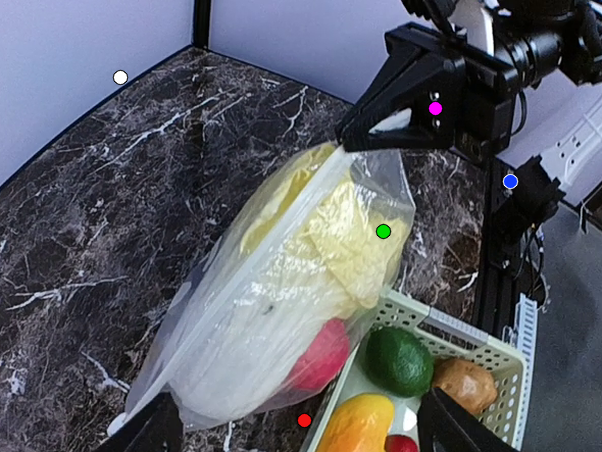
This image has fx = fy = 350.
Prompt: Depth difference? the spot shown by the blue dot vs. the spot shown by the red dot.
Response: 0.154m

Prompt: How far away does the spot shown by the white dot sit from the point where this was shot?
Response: 0.587m

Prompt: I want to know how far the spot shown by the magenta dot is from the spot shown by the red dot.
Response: 0.316m

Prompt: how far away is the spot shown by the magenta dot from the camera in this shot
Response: 0.198m

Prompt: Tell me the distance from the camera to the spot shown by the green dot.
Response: 0.237m

